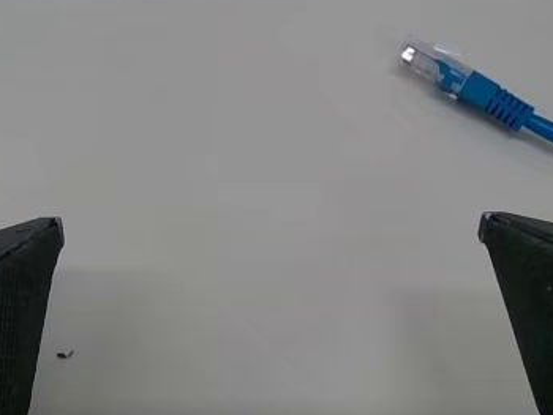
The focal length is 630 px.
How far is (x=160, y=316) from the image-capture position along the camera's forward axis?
115mm

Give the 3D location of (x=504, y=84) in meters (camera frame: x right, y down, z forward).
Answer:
(0.071, -0.039, 0.201)

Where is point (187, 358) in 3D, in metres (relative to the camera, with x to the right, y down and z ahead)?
(-0.016, 0.027, 0.112)

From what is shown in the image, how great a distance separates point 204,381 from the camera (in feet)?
0.364

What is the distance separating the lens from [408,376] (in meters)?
0.120

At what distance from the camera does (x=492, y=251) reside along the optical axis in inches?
4.15

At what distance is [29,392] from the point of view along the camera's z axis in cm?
8.2

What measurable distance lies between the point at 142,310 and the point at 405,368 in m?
0.050

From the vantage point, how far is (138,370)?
106 mm

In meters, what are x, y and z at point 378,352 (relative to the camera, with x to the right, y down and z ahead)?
(0.019, 0.028, 0.123)

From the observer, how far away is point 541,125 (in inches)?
7.11

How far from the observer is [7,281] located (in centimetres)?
7.5

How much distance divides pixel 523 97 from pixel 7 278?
0.562 ft

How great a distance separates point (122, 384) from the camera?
102 millimetres
